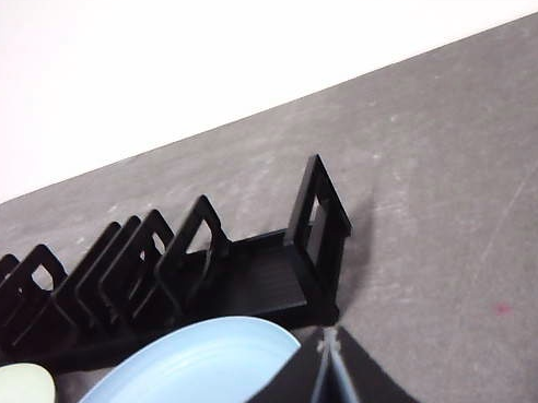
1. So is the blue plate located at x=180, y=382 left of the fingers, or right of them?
Left
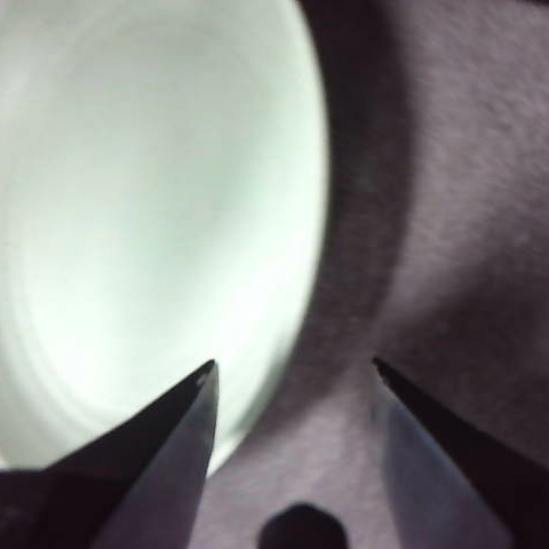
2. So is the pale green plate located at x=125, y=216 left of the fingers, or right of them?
Left
